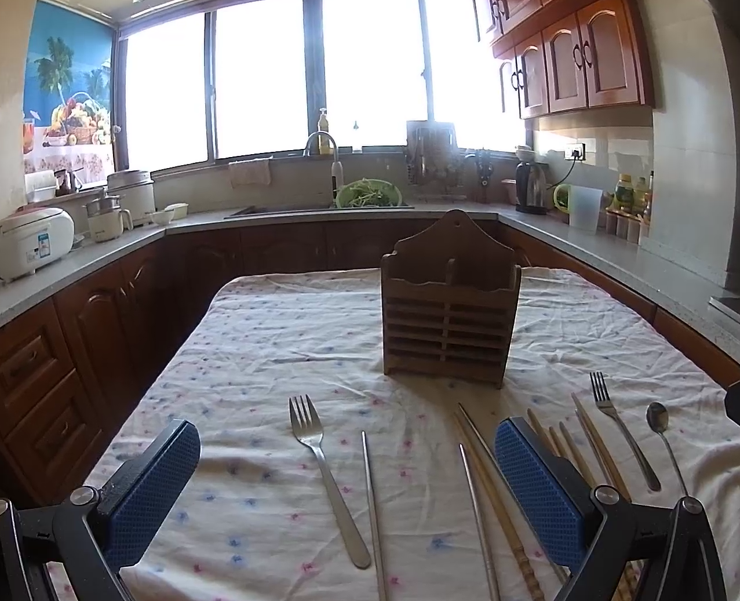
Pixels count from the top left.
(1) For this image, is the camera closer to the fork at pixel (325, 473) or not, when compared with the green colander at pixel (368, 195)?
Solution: yes
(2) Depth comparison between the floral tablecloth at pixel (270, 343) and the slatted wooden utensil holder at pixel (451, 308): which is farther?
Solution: It would be the floral tablecloth.
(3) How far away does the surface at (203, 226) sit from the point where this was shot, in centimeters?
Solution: The surface at (203, 226) sits about 135 cm away.
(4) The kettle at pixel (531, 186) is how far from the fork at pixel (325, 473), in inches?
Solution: It comes to 59 in.
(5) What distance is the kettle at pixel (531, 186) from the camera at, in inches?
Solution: It's 55 in away.
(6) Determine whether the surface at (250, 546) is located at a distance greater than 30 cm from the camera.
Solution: no
